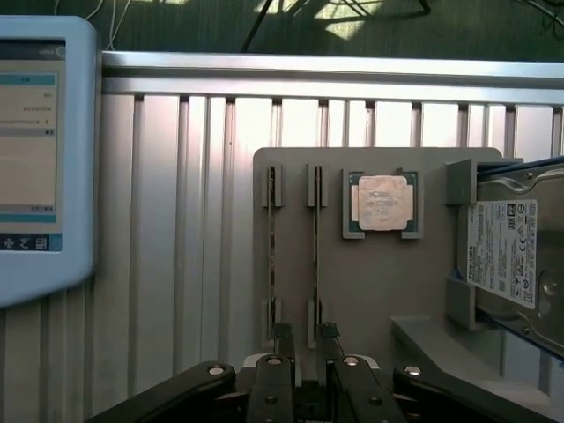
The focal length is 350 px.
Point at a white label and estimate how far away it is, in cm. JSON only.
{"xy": [502, 226], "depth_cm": 22.0}
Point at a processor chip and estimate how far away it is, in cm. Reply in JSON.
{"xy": [384, 196], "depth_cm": 27.4}
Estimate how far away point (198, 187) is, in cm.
29.9
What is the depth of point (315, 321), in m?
0.273
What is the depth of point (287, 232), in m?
0.290
